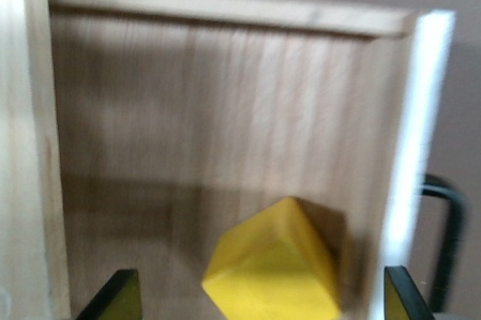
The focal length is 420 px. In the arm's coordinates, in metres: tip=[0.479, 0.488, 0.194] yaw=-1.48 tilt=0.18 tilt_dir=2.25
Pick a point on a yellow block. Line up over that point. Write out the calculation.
Yellow block: at (274, 277)
Where the gripper would land: (265, 265)
Offset right in the picture ~ 0.004 m
Offset up in the picture ~ -0.005 m
Picture right, in the arm's axes = (cos(yaw), sin(yaw)) = (cos(-1.48), sin(-1.48)) = (0.091, -0.996)
Picture up, in the arm's axes = (-sin(yaw), cos(yaw)) = (0.996, 0.091)
Move = offset right * picture right + offset up * picture up = 0.004 * (0.091, -0.996) + (-0.005) * (0.996, 0.091) = (-0.005, -0.004) m
New position = tip + move = (0.479, 0.488) + (-0.005, -0.004) = (0.474, 0.484) m
Distance to move = sqrt((-0.005)**2 + (-0.004)**2) = 0.006 m
Lined up before moving (within 0.02 m)? 0.006 < 0.02, so yes
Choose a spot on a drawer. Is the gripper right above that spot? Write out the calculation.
Drawer: at (212, 122)
Where the gripper would land: (265, 265)
Offset right in the picture ~ -0.033 m
Offset up in the picture ~ 0.051 m
Picture right, in the arm's axes = (cos(yaw), sin(yaw)) = (cos(-1.48), sin(-1.48)) = (0.091, -0.996)
Picture up, in the arm's axes = (-sin(yaw), cos(yaw)) = (0.996, 0.091)
Move = offset right * picture right + offset up * picture up = -0.033 * (0.091, -0.996) + 0.051 * (0.996, 0.091) = (0.048, 0.038) m
New position = tip + move = (0.479, 0.488) + (0.048, 0.038) = (0.527, 0.526) m
Distance to move = sqrt(0.048**2 + 0.038**2) = 0.061 m
Lined up (within 0.02 m)? 0.061 >= 0.02, so no
